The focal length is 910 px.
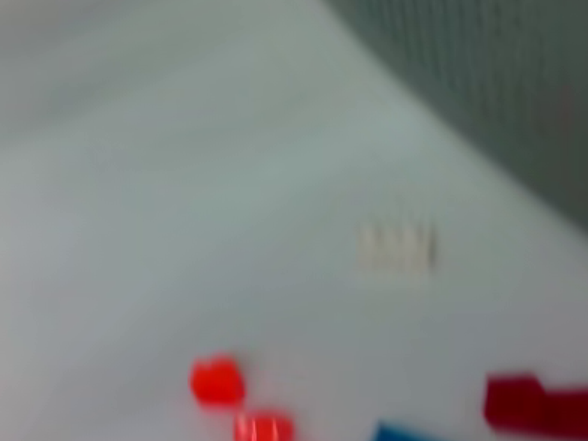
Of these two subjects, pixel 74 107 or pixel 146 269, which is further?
pixel 74 107

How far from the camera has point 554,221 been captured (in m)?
0.349

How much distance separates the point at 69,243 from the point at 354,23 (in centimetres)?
16.8

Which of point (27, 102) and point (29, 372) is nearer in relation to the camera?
point (29, 372)

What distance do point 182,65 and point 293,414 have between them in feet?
0.698

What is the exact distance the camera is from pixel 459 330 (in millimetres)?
328

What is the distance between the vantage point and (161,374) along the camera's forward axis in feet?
1.130

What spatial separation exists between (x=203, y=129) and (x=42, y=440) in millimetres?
161

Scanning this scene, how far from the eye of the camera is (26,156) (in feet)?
1.458

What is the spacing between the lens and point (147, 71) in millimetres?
466

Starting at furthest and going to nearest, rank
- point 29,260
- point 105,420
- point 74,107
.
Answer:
point 74,107, point 29,260, point 105,420

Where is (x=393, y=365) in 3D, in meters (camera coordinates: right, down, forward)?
(0.035, 0.051, 0.325)

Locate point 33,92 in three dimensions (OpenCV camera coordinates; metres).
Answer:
(-0.138, -0.068, 0.477)

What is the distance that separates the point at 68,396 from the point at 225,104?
0.160m

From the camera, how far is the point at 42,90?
476 millimetres

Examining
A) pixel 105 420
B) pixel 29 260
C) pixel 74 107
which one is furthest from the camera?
pixel 74 107

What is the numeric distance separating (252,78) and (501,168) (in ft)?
0.447

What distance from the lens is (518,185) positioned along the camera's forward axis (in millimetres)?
363

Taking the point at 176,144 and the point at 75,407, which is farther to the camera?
the point at 176,144

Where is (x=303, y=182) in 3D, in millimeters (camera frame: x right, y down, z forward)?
(4, -17, 391)

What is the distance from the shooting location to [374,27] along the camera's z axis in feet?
1.331

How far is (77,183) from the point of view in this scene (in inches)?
16.66

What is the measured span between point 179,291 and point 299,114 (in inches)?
4.14
